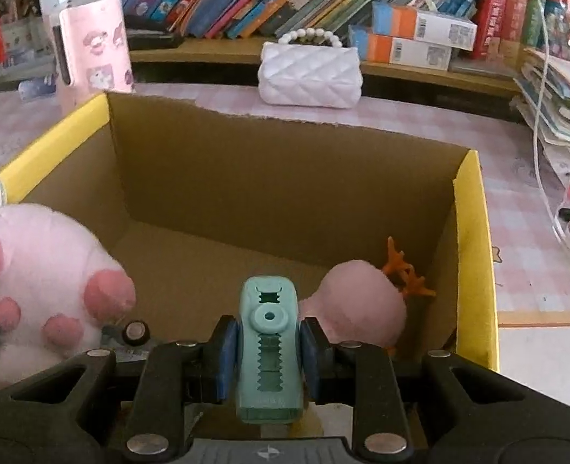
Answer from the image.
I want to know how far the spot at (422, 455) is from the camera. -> 5.4 centimetres from the camera.
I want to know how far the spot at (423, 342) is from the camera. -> 19.0 centimetres from the camera.
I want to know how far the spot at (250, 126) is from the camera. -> 22.3 centimetres from the camera.
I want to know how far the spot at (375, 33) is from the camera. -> 49.6 centimetres from the camera.
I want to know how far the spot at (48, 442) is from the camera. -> 5.0 centimetres from the camera.
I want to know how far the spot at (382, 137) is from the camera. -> 20.8 centimetres from the camera.
